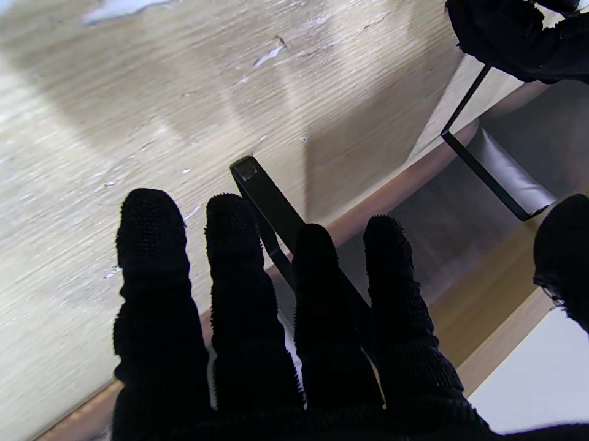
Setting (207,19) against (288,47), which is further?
(288,47)

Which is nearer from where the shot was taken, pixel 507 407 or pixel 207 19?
pixel 207 19

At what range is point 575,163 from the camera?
1.506 ft

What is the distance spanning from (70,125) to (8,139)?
0.02 meters

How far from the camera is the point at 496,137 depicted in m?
0.48

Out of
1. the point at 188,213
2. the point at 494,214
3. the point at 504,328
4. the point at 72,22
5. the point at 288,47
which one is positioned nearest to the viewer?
the point at 72,22

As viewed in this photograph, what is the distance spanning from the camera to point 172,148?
14.9 centimetres

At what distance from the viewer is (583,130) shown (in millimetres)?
475

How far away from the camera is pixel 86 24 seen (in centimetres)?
9.1

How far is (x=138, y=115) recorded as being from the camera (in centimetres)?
12.5

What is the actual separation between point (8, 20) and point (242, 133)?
98 mm

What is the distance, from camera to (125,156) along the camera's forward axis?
0.14 meters

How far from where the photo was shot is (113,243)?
18.1 centimetres

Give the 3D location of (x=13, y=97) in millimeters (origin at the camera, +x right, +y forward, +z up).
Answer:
(-76, 95, 33)

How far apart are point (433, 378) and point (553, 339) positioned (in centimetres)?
40.7

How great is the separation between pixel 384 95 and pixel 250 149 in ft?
0.37

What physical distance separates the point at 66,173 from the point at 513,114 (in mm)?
576

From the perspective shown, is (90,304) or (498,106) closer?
(90,304)

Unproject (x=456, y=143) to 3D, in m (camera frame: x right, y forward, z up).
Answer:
(0.209, 0.415, 0.099)

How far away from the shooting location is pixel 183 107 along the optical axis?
13.4cm

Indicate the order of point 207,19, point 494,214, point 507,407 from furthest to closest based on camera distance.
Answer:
point 494,214, point 507,407, point 207,19

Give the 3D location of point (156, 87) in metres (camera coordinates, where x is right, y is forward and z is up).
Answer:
(-0.047, 0.119, 0.046)

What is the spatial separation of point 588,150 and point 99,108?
0.62m
